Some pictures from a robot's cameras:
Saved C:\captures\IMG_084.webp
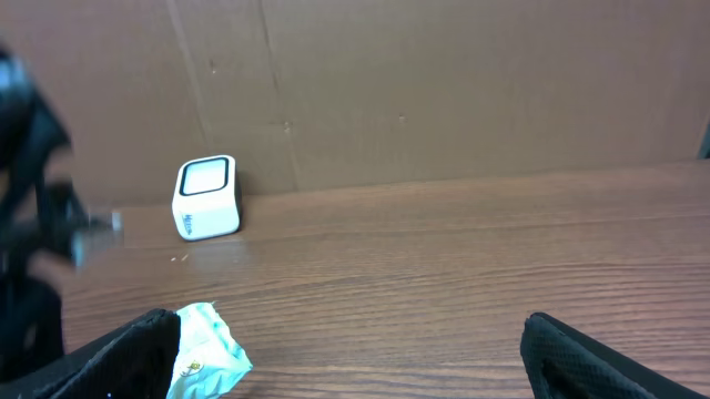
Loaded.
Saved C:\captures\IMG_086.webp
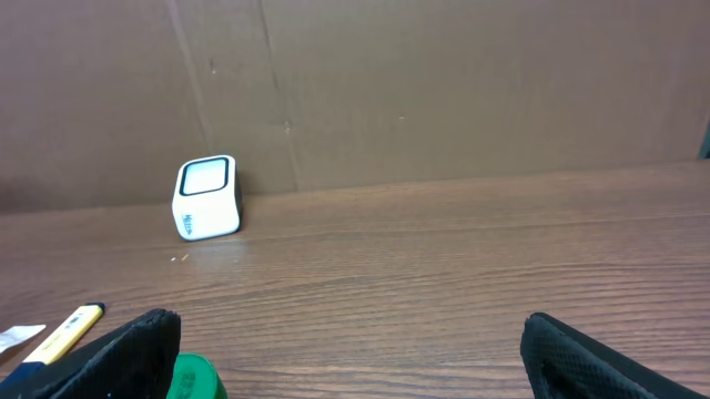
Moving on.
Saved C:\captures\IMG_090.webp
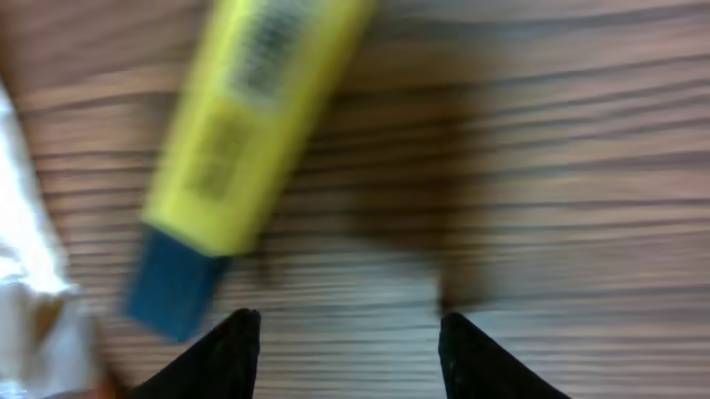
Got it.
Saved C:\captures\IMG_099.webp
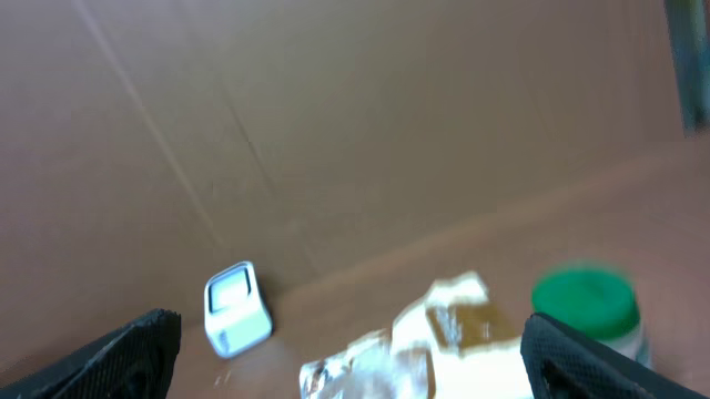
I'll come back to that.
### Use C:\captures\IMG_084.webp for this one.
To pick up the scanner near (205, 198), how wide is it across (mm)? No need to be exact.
Approximately 93 millimetres.

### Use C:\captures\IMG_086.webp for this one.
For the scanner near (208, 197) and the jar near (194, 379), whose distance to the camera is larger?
The scanner.

